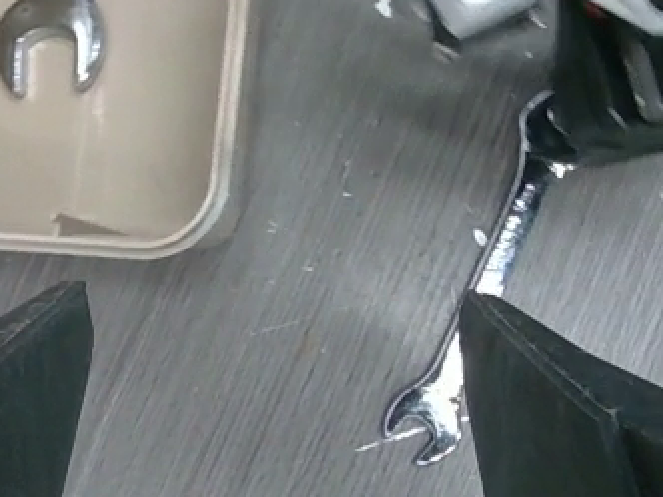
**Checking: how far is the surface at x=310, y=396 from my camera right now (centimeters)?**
31.3

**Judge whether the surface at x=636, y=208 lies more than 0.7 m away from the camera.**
no

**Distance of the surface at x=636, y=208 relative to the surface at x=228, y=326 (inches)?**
6.6

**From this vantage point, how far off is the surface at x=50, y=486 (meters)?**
0.124

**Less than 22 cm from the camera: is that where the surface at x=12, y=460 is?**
yes

